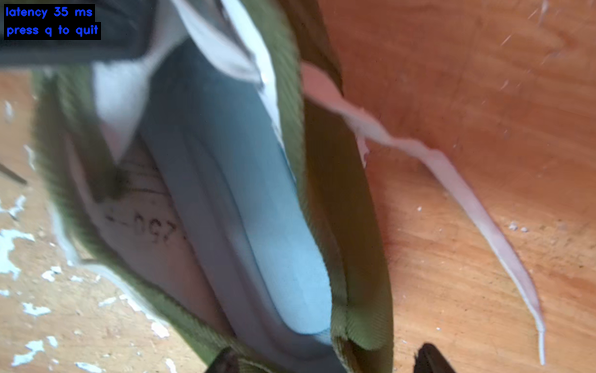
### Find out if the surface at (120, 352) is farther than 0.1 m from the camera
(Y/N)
Y

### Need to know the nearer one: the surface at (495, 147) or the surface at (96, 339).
the surface at (495, 147)

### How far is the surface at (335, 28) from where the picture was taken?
about 0.154 m

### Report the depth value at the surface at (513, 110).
about 0.153 m

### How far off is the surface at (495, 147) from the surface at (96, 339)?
about 0.233 m

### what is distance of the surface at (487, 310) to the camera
about 0.173 m

